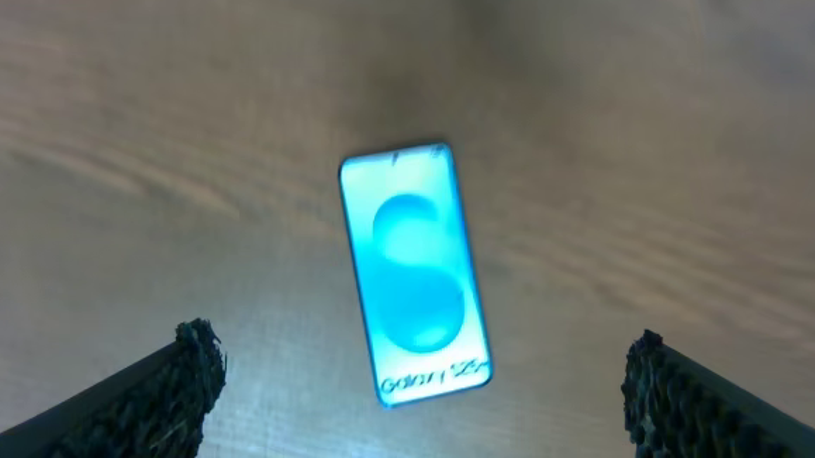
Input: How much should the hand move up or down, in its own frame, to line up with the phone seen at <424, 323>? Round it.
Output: Down 12 cm.
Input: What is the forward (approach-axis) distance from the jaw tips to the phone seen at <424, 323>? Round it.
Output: Roughly 16 cm.
